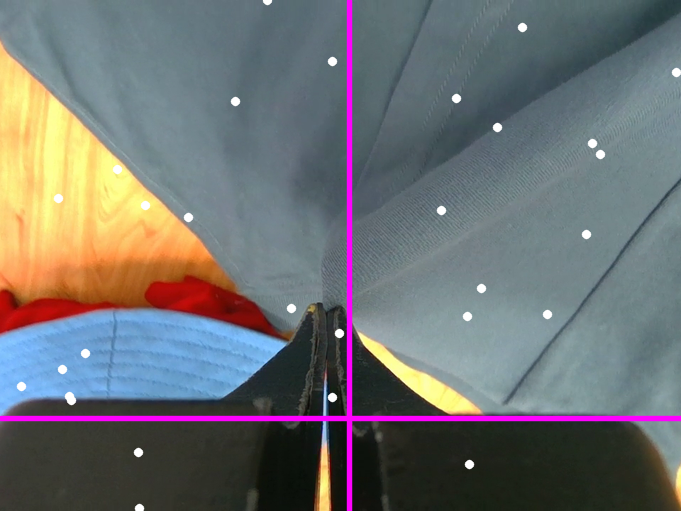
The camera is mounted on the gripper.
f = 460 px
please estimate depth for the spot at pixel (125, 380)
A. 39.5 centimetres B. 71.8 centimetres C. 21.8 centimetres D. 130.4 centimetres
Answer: C
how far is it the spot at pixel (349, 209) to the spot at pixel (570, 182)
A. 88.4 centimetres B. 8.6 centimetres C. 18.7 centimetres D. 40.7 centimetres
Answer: B
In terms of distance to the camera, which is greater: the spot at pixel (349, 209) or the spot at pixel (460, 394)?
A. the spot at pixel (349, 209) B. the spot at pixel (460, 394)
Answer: B
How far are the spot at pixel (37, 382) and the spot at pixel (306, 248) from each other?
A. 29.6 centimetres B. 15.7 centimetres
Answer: B
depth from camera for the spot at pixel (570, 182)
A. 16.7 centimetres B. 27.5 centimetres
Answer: A
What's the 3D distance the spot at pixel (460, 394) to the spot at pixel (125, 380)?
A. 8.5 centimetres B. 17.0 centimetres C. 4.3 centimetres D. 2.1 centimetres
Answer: B
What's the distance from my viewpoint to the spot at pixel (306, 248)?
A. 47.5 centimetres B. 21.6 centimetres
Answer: B
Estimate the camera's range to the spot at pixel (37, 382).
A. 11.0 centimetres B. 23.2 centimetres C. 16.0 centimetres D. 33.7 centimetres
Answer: B
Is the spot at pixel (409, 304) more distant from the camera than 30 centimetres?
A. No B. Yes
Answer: A
